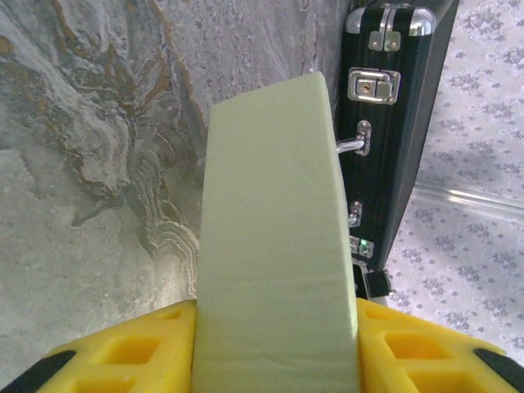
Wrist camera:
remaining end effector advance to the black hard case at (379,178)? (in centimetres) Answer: Along where the gripper points, the separation between its tips and the black hard case at (379,178) is 22.0 centimetres.
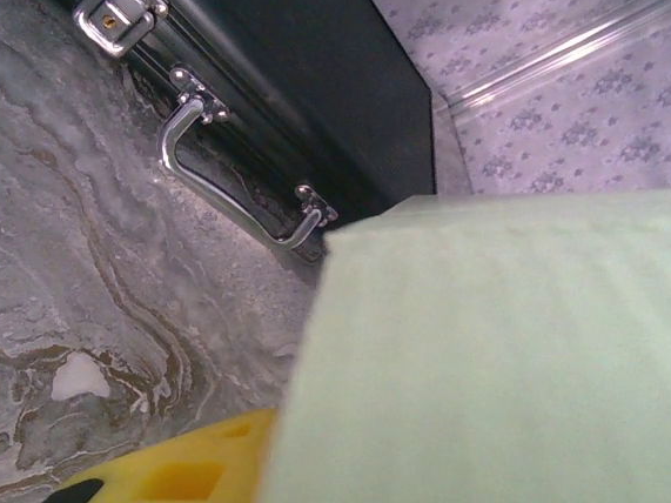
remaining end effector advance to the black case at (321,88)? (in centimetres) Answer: Along where the gripper points, the separation between its tips and the black case at (321,88) is 21.1 centimetres.
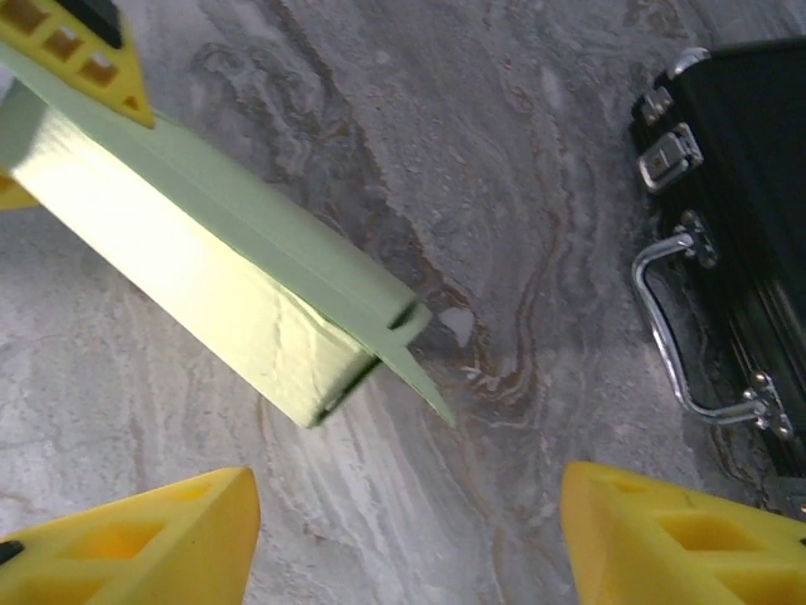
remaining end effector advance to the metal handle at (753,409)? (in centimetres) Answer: Along where the gripper points, the separation between its tips and the metal handle at (753,409) is 13.2 centimetres.
